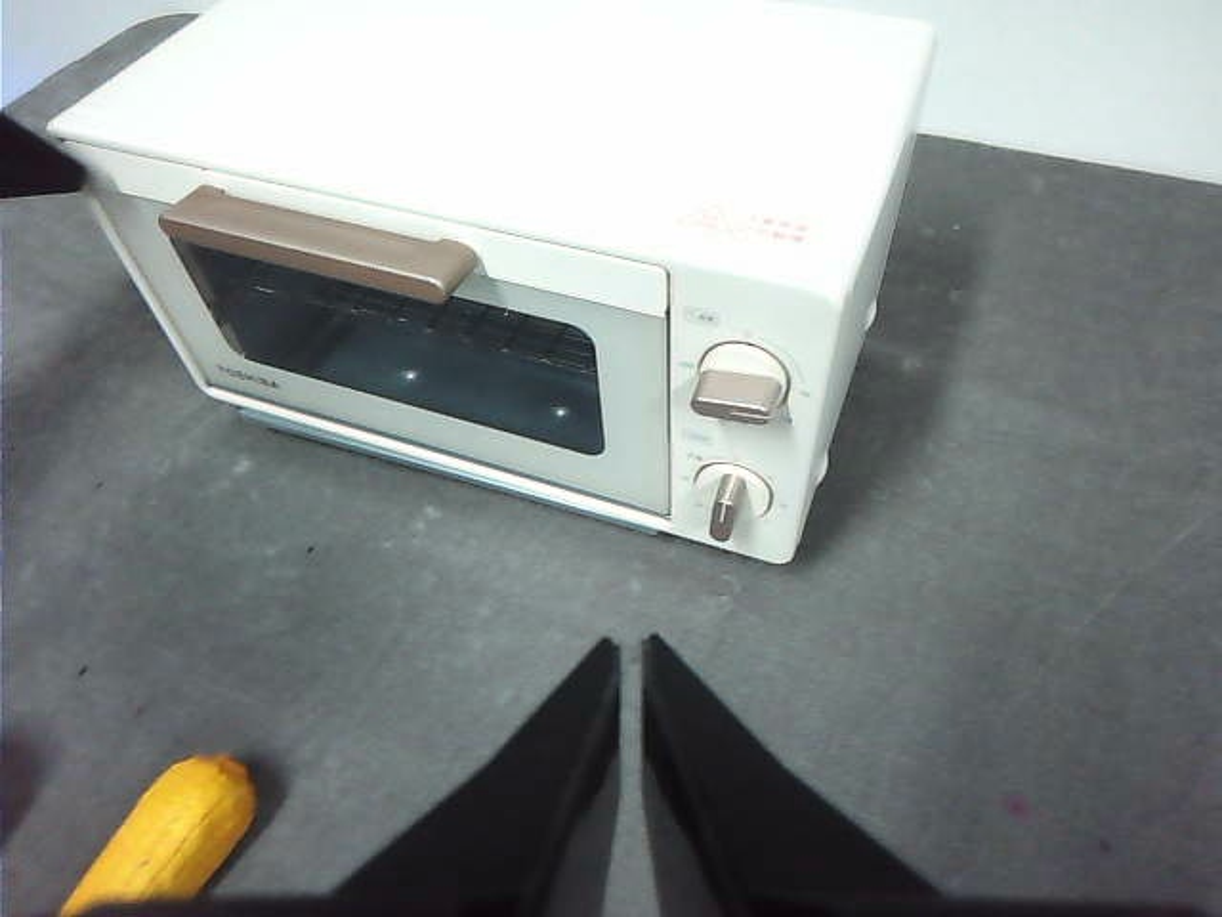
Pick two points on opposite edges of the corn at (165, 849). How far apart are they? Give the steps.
Physical size ≈ 4.2 cm
Endpoints: (125, 820), (208, 881)
Size in pixels = sqrt((208 - 125)^2 + (881 - 820)^2) = 103 px
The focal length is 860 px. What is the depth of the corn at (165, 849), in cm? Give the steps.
Depth = focal length * physical size / size in pixels = 860 * 4.2 / 103 = 35.1 cm
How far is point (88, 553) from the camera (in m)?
0.484
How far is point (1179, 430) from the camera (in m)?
0.512
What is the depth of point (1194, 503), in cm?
47.9
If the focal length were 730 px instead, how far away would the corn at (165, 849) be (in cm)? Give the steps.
Depth = focal length * physical size / size in pixels = 730 * 4.2 / 103 = 29.8 cm
